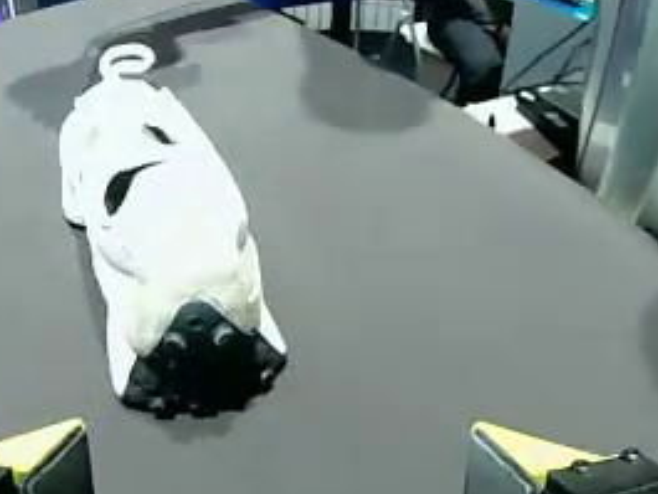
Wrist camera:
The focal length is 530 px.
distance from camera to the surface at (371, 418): 9.9 inches
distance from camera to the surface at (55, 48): 26.0 inches
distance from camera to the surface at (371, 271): 13.1 inches
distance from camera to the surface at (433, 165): 17.2 inches
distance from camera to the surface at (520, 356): 11.2 inches
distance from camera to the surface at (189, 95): 20.7 inches
